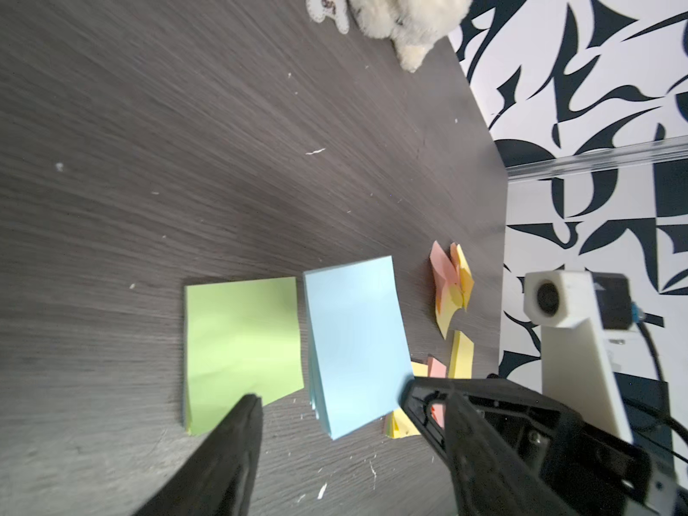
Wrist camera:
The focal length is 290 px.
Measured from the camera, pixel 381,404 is 6.0 inches away.
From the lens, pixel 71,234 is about 5.0 inches away.
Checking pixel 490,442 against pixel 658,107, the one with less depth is pixel 490,442.
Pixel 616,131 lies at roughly 25.5 inches from the camera.
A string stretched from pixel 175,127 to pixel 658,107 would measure 34.7 inches.
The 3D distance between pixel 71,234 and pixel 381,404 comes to 6.4 inches.
